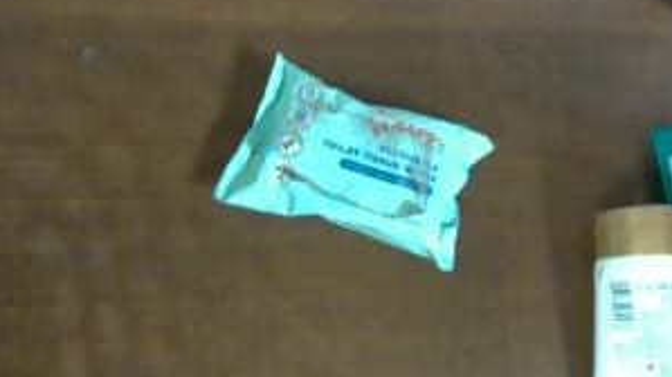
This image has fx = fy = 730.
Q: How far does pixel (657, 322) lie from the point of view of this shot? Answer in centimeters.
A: 35.9 cm.
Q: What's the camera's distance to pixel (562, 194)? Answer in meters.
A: 0.415 m.
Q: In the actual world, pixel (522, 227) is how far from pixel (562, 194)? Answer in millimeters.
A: 33 mm.
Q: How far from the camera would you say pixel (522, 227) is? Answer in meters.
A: 0.409 m.
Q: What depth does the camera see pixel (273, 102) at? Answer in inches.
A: 15.2 in.
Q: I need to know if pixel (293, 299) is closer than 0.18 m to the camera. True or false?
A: False.
